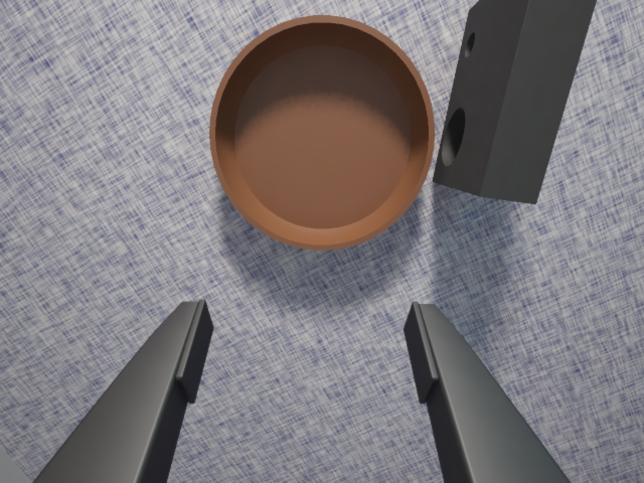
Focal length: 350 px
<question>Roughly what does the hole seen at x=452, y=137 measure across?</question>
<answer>0.03 m</answer>
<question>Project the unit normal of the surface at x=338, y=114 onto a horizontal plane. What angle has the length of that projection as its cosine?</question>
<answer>90 degrees</answer>
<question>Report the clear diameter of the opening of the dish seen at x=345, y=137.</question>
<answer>0.12 m</answer>
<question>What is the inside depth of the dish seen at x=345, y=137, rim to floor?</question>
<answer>0.02 m</answer>
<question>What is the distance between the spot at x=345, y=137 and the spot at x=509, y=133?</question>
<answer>0.10 m</answer>
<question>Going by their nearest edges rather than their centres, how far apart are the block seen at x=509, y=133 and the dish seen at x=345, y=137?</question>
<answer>0.01 m</answer>
